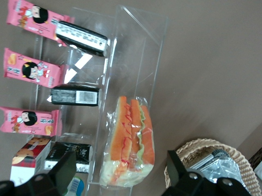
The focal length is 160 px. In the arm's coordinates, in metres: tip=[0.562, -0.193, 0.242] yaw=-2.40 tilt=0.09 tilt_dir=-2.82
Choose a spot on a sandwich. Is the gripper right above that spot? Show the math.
Sandwich: at (130, 141)
Going straight down, the gripper lands at: (122, 146)
Error right in the picture ≈ 0.009 m
Error up in the picture ≈ 0.001 m
Picture right, in the arm's axes = (cos(yaw), sin(yaw)) = (cos(-2.40), sin(-2.40)) = (-0.737, -0.675)
Picture up, in the arm's axes = (-sin(yaw), cos(yaw)) = (0.675, -0.737)
Move = error right × picture right + error up × picture up = 0.009 × (-0.737, -0.675) + 0.001 × (0.675, -0.737) = (-0.006, -0.007) m
Target = tip + move = (0.562, -0.193) + (-0.006, -0.007) = (0.556, -0.200) m
Length of the move = √((-0.006)² + (-0.007)²) = 0.009 m
Lined up (within 0.02 m)? 0.009 < 0.02, so yes
